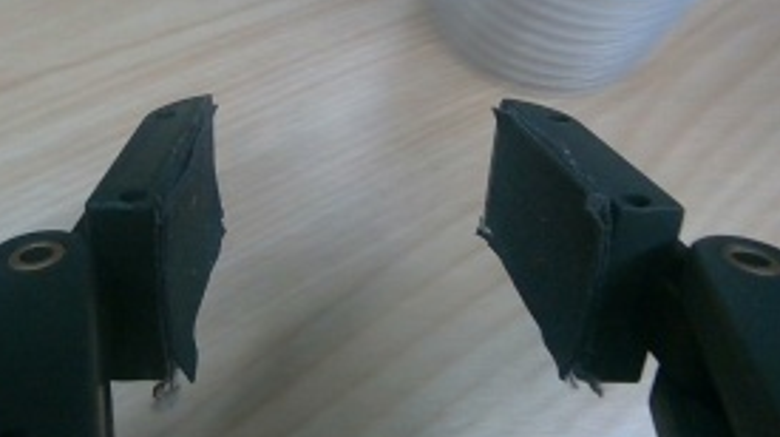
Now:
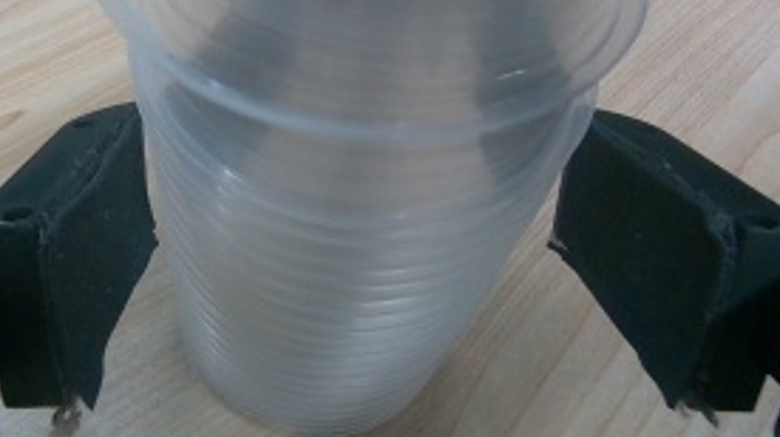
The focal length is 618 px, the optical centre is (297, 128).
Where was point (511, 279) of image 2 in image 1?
[712, 14]
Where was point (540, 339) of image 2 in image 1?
[734, 58]
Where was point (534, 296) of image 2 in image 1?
[731, 29]
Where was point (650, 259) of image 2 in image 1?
on the gripper
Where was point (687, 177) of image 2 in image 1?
on the gripper
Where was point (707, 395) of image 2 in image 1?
on the gripper
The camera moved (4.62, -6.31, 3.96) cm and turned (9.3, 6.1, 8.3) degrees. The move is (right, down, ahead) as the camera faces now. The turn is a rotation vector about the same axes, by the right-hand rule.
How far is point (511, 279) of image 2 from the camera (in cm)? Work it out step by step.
Same point in image 1: (712, 14)
Lens distortion: small
With the camera's turn undone = (712, 14) rotated by (-9.3, -6.1, -8.3) degrees = (603, 70)
Parallax in y = 70 - 279 = -209 px
Pixels from centre = 70 - 128 = -58 px
Depth = (focal length * move down - pixels from centre * move ahead) / parallax = (618 * (-6.31) - (-58) * 3.96) / (-209) = (-3899.58 - (-229.68)) / (-209) = -3669.9 / (-209) = 17.6 cm
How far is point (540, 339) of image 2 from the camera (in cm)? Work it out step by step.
Same point in image 1: (734, 58)
Lens distortion: small
With the camera's turn undone = (734, 58) rotated by (-9.3, -6.1, -8.3) degrees = (631, 107)
Parallax in y = 107 - 339 = -232 px
Pixels from centre = 107 - 128 = -21 px
Depth = (focal length * move down - pixels from centre * move ahead) / parallax = (618 * (-6.31) - (-21) * 3.96) / (-232) = (-3899.58 - (-83.16)) / (-232) = -3816.42 / (-232) = 16.5 cm
